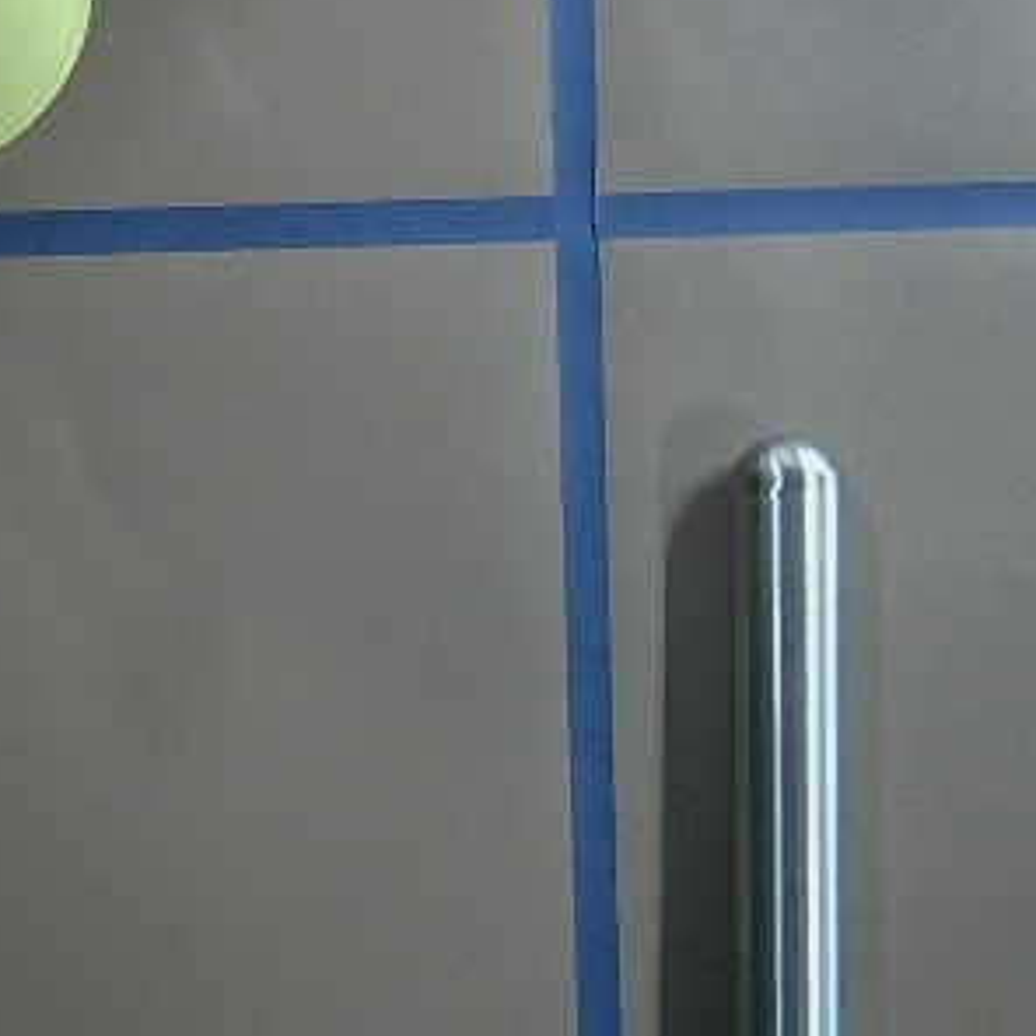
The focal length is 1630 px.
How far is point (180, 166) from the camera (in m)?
0.354
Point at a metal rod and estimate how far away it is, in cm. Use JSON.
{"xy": [785, 491], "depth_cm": 34.4}
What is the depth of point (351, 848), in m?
0.360
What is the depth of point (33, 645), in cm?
35.7
